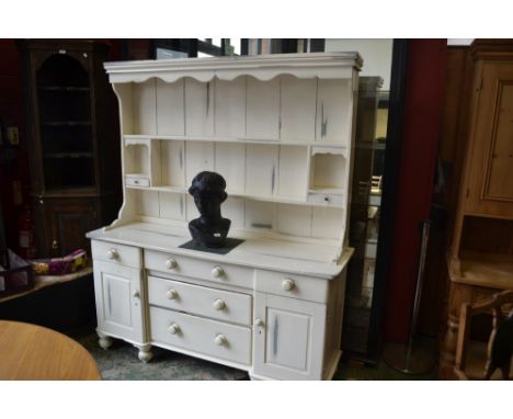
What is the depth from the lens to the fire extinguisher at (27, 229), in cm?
285.2
